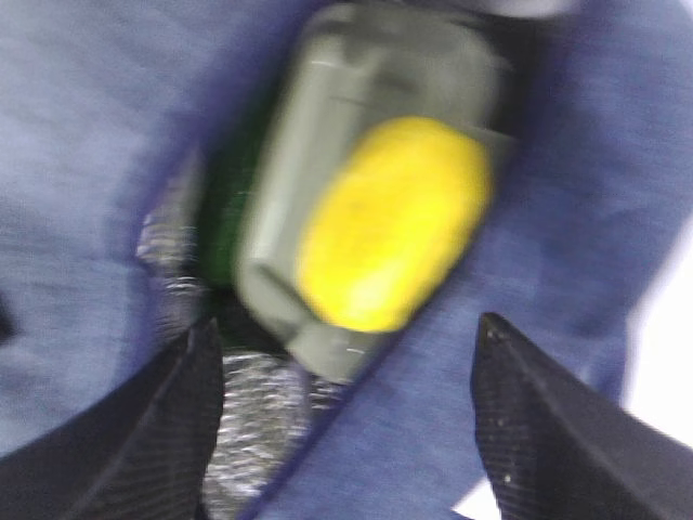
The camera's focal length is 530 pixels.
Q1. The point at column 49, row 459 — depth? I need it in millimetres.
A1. 70mm

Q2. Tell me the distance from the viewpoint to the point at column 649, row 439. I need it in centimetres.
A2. 7.3cm

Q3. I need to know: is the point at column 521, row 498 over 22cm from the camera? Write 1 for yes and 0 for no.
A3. 0

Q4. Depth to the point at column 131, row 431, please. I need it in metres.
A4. 0.077m

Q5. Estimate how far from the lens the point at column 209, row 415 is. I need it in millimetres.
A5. 110mm

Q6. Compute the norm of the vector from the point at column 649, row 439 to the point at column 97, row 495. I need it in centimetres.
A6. 7.2cm

